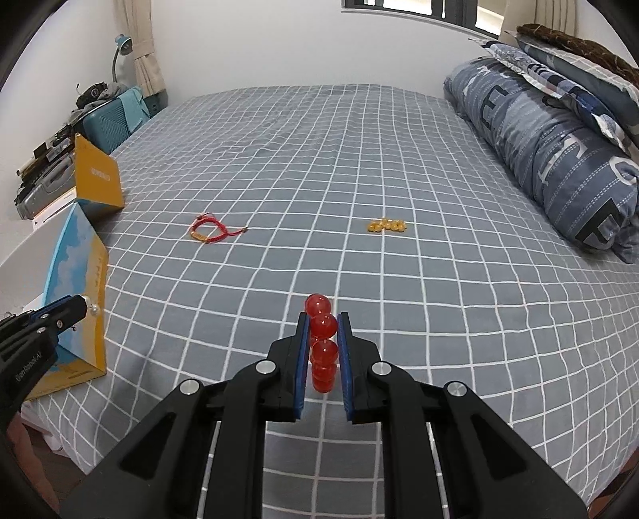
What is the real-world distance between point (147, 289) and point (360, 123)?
0.708 meters

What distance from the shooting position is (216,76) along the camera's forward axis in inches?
33.99

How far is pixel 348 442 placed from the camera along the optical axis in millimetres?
167

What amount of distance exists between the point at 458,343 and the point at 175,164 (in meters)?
0.726

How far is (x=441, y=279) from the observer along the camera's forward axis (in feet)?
0.916

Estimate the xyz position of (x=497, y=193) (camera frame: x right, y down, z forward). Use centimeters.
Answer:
(38.2, -14.8, 44.0)

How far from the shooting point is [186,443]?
0.133 feet

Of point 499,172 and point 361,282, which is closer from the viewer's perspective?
point 361,282

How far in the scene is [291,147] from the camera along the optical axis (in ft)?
1.841

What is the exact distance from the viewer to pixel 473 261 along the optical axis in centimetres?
29.7

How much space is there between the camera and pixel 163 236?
33.6 centimetres

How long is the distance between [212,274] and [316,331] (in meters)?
0.218

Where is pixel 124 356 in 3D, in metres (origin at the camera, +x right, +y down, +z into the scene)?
(-0.238, 0.114, 0.201)

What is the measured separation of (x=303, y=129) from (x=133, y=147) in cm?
70.8

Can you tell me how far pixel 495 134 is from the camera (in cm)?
51.4

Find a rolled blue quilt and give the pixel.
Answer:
(539,152)

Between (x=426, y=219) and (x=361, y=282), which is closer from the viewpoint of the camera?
(x=361, y=282)

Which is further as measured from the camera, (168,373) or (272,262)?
(272,262)

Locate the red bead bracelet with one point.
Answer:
(321, 343)
